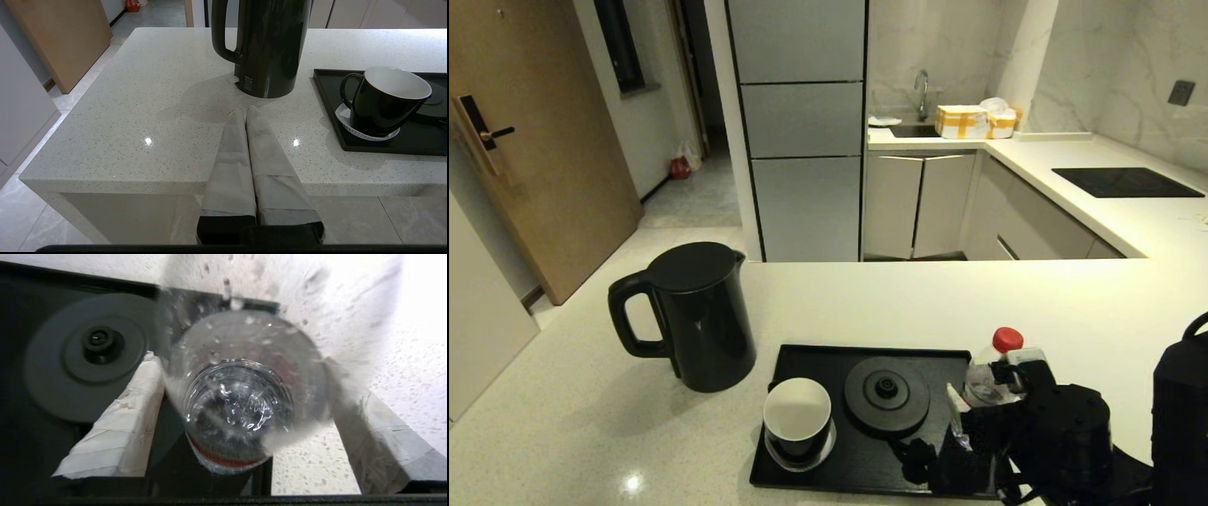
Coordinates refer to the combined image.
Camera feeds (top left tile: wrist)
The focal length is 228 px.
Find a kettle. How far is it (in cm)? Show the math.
Position in the image: (269, 45)
Edge pixels: (214, 49), (302, 49)
Apparent size = 302 - 214 = 88 px
Physical size: about 17.1 cm
Depth = focal length * physical size / apparent size = 228 * 17.1 / 88 = 44.3 cm
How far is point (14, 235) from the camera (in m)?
1.124
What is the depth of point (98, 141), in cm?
39.1
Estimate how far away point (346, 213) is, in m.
1.154
